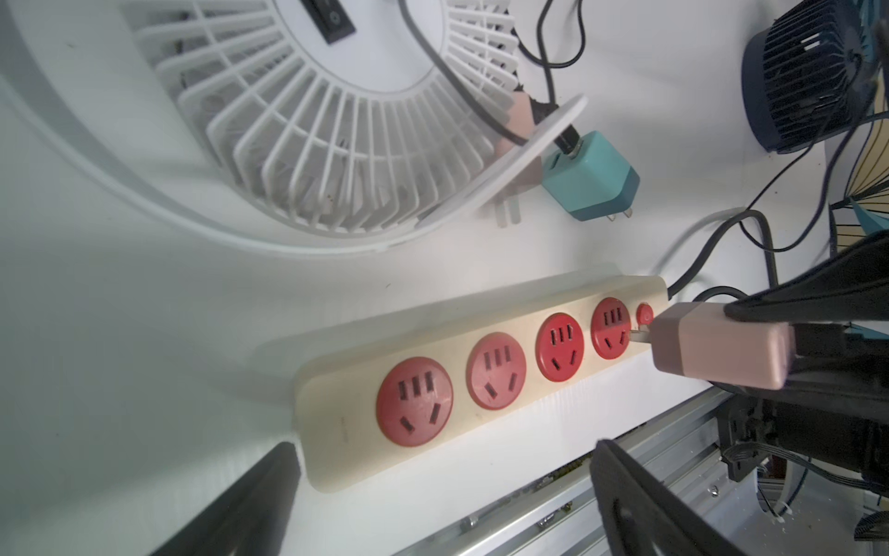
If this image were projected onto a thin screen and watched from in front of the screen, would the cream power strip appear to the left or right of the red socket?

Left

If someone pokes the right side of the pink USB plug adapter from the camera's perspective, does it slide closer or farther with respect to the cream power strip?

Closer

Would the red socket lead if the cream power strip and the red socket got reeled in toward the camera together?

No

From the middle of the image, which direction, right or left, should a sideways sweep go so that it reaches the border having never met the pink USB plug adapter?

Left

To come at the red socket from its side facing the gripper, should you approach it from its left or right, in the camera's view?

Left

